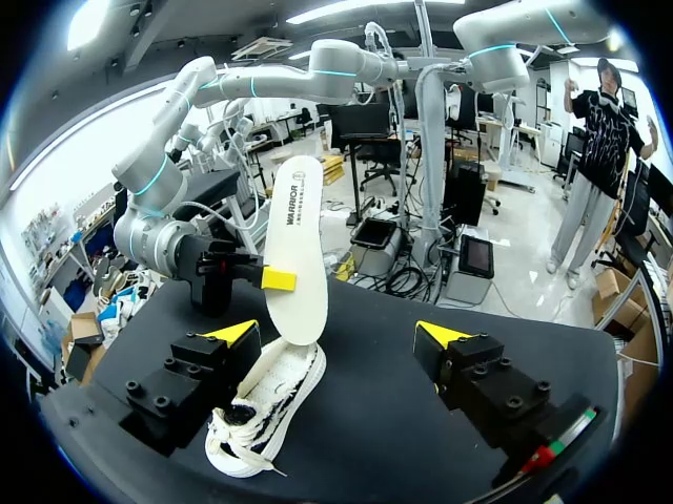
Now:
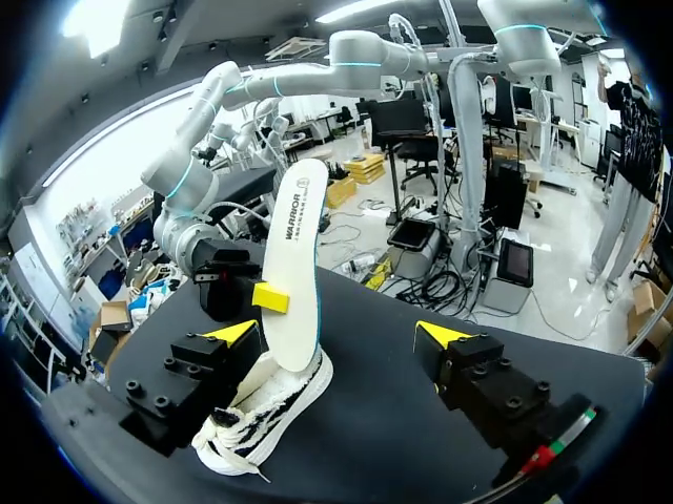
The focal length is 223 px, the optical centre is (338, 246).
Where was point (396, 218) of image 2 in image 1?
[357, 219]
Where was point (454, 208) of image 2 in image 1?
[414, 207]
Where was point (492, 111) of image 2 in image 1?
[455, 117]
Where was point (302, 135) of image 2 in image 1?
[263, 137]
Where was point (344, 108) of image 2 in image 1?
[304, 110]
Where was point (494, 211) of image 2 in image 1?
[454, 210]
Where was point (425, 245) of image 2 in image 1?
[387, 243]
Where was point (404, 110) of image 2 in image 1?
[367, 114]
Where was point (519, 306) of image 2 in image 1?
[482, 297]
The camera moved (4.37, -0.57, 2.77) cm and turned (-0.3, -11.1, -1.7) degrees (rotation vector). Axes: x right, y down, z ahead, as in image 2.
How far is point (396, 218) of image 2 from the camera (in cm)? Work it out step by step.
Match in image 1: (357, 219)
Lens distortion: small
Corrected for the turn = (357, 219) rotated by (0.3, 11.1, 1.7) degrees = (403, 218)
Shift in x = 403 − 396 = 7 px, too small to triangulate
Estimated depth ≈ 189.7 cm
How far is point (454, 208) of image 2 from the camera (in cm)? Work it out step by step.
Match in image 1: (414, 207)
Lens distortion: too large to triangulate
Estimated depth ≈ 124.3 cm
